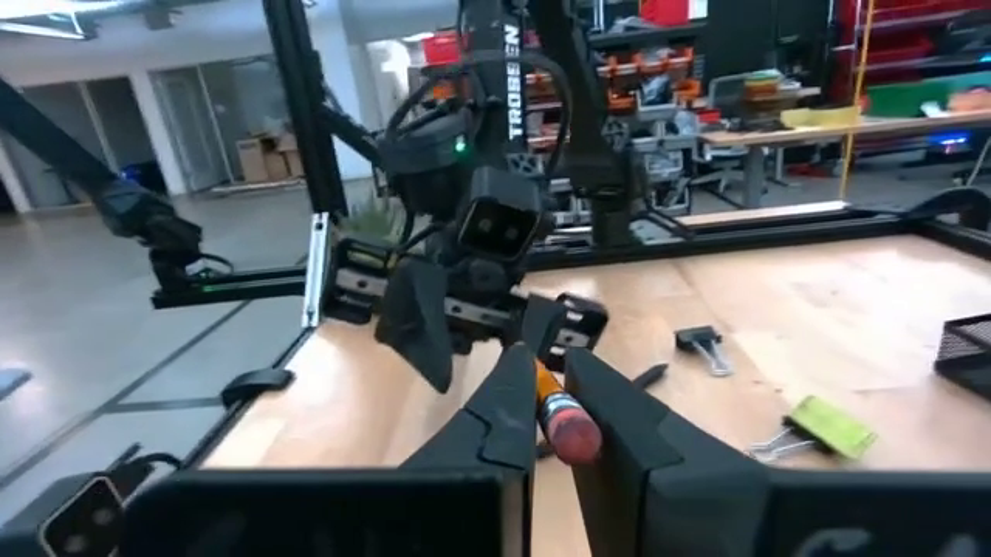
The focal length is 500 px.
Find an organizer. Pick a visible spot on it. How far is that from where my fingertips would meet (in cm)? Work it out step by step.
Where the fingertips would meet: pixel (546, 366), depth ~ 10.9 cm
Organizer: pixel (965, 345), depth ~ 34.0 cm
Ahead = object depth - fingertip depth = 34.0 - 10.9 = 23.1 cm
Right of the fingertips ~ 30.9 cm
Down from the fingertips ~ 2.5 cm
Total distance = sqrt(ahead**2 + right**2 + down**2) = sqrt(23.1**2 + 30.9**2 + 2.5**2) = 38.7 cm
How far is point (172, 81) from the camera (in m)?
4.796
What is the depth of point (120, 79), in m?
4.717
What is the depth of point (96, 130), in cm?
482.8
